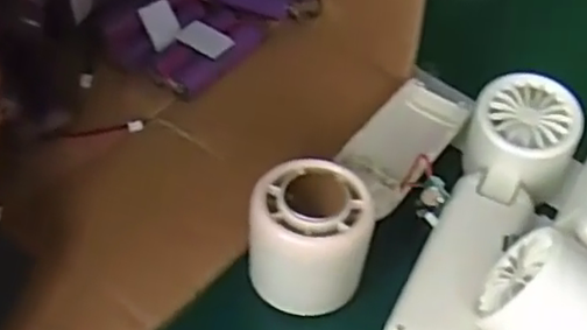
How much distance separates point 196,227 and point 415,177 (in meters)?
0.116

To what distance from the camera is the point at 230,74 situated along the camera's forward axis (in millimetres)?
456

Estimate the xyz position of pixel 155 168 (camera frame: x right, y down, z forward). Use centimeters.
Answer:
(-7.4, 0.2, 42.1)

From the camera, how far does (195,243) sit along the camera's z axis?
0.390 metres

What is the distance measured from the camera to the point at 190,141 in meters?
0.436

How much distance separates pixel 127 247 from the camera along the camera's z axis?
1.256ft

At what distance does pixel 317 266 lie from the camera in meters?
0.346

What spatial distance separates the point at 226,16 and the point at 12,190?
0.167 meters

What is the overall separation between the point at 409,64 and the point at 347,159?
0.257 feet

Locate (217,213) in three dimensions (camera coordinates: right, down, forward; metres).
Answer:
(-0.039, 0.026, 0.403)

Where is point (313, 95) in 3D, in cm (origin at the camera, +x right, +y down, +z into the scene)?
(1.2, -4.1, 44.8)

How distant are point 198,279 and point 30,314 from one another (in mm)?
76

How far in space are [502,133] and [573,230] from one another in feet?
0.222

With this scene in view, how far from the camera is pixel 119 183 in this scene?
412 mm

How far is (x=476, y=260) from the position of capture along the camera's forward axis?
0.348 meters

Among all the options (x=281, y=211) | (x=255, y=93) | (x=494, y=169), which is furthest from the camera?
(x=255, y=93)

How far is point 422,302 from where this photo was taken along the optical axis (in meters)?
0.342

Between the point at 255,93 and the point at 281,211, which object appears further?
the point at 255,93

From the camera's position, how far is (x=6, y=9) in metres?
0.430

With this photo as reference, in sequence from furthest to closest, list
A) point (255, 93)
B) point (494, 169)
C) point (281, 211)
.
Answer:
1. point (255, 93)
2. point (494, 169)
3. point (281, 211)

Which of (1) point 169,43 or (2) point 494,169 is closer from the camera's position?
(2) point 494,169

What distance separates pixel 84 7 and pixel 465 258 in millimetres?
269

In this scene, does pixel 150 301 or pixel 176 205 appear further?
pixel 176 205
